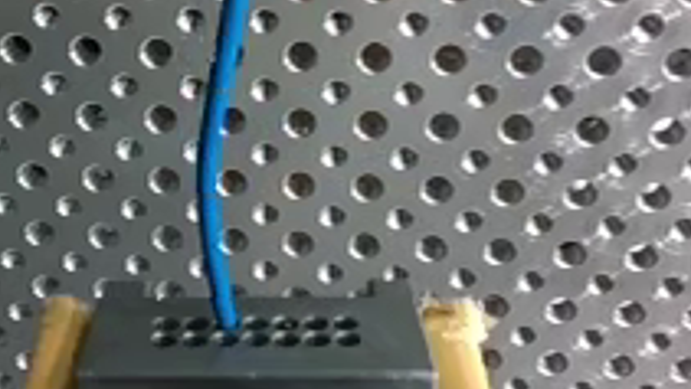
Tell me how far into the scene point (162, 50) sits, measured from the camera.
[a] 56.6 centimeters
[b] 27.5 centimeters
b

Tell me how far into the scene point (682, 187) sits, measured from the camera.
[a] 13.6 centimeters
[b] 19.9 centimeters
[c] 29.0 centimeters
c

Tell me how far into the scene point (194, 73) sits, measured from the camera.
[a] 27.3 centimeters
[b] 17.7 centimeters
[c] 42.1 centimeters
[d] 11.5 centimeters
a

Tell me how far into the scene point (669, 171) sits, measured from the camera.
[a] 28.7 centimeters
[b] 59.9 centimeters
a

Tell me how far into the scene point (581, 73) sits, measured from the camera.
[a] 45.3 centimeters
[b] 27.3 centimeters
b

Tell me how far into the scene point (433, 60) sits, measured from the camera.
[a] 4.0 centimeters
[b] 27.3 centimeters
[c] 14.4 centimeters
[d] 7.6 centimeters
b

